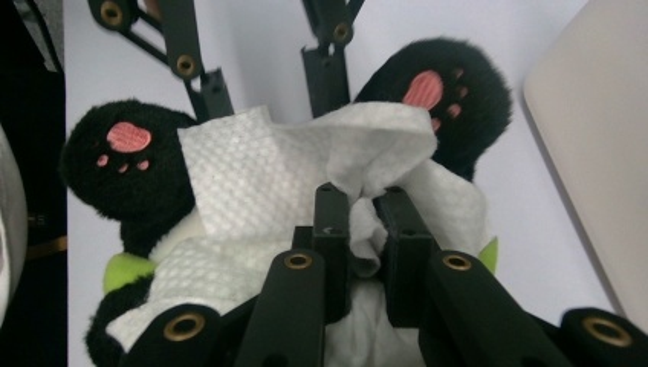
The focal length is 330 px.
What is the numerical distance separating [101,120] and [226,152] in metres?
0.051

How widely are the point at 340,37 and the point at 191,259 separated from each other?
0.090 metres

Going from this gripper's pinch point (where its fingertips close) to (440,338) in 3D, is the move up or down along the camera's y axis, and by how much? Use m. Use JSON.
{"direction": "down", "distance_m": 0.023}

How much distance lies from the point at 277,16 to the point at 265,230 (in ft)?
0.800

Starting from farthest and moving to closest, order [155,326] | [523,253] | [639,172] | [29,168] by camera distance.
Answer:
[29,168] → [523,253] → [639,172] → [155,326]

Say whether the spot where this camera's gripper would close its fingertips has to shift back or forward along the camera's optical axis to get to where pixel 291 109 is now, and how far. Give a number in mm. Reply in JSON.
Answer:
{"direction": "forward", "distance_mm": 131}

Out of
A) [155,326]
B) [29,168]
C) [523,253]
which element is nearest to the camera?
[155,326]

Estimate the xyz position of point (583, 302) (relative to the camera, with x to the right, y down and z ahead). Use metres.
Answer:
(0.165, 0.076, 0.210)

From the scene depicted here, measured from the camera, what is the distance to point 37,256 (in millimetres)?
276

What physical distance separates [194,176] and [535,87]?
0.260 meters

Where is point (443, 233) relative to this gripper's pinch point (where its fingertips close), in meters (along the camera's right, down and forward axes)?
(0.024, 0.007, -0.022)

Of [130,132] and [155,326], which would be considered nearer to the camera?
[155,326]

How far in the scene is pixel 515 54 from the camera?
0.290 metres

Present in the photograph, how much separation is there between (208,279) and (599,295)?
250 millimetres

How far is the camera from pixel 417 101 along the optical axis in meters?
0.084

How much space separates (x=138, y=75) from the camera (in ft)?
0.795

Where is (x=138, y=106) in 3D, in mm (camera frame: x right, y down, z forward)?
(-63, -26, 113)

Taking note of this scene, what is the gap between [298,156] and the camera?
9.3cm

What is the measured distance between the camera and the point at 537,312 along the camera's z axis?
0.205 meters

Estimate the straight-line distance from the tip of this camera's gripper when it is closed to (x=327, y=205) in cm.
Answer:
2.9

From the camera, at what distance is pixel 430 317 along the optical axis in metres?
0.068

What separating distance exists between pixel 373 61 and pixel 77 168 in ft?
0.735

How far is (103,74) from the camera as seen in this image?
24.0 cm

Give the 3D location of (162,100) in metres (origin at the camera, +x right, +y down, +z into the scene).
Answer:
(-0.115, -0.060, 0.237)

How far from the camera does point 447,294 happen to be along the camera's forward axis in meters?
0.059

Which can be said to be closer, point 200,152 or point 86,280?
point 200,152

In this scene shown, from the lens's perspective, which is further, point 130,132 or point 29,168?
point 29,168
